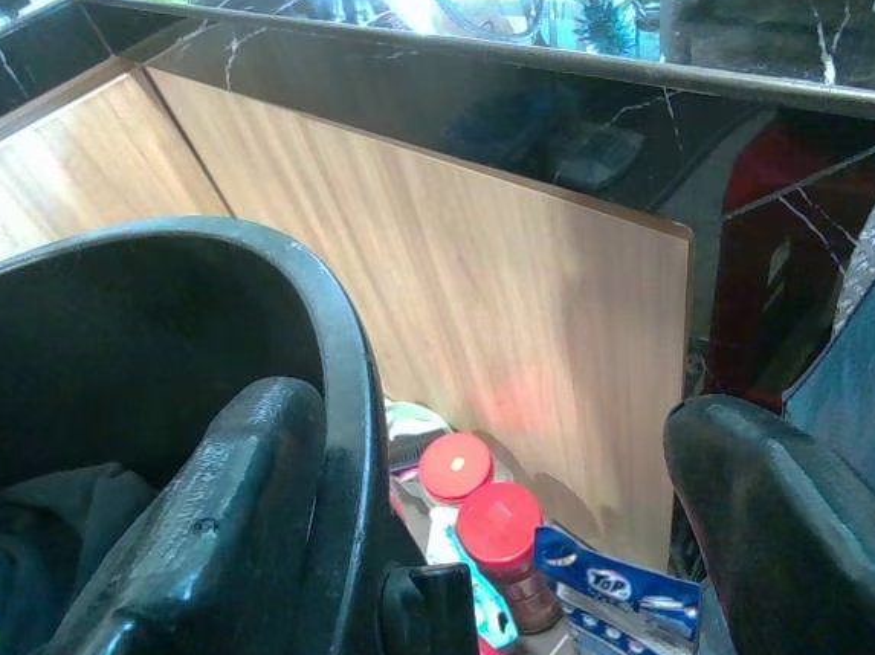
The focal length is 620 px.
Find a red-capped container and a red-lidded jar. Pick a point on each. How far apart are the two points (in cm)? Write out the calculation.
Red-capped container: pixel (458, 460), depth ≈ 88.2 cm
Red-lidded jar: pixel (498, 518), depth ≈ 81.7 cm
Difference in the image plane ≈ 8.2 cm
Depth difference = 88.2 − 81.7 = 6.5 cm
Total distance = √(difference in the image plane² + depth difference²) = √(8.2² + 6.5²) = 10.5 cm
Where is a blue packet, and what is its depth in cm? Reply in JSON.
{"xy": [631, 616], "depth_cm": 72.7}
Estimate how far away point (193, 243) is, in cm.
21.6
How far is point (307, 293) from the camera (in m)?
0.17
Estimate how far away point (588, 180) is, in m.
0.41
